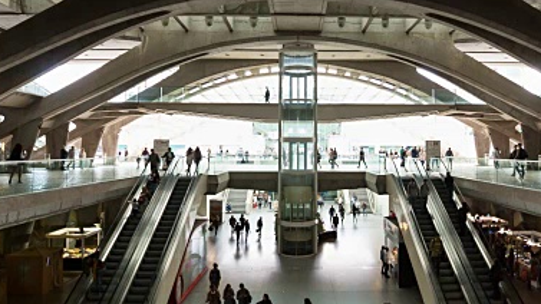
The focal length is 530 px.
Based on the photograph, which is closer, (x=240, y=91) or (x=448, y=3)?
(x=448, y=3)

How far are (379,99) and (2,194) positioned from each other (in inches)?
1397

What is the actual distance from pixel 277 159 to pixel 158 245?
46.9 ft

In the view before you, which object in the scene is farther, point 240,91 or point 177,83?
point 240,91

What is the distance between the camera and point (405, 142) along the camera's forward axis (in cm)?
5314

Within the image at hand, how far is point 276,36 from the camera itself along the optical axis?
2368 centimetres

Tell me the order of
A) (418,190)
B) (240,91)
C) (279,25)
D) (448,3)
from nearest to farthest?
(448,3), (418,190), (279,25), (240,91)

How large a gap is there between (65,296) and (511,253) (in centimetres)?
1546

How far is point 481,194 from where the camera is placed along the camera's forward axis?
665 inches

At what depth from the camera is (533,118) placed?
27.3 metres

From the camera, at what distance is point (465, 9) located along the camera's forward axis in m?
14.4

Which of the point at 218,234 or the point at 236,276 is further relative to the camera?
the point at 218,234

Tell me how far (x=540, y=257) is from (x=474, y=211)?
509 inches

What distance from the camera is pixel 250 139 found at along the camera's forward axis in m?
52.8

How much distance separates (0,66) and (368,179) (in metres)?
17.4

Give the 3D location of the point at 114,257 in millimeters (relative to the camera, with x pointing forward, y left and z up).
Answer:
(14471, 4124, -2782)

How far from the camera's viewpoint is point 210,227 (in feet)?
103

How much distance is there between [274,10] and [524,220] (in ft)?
55.3

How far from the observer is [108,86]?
23.6 meters

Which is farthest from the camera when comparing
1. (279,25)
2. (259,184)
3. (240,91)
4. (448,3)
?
(240,91)

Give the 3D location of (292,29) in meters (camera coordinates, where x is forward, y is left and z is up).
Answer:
(23.80, -0.99, 5.57)

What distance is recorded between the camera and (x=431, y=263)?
44.2 feet

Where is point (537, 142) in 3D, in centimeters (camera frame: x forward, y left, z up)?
(2868, -1484, 51)
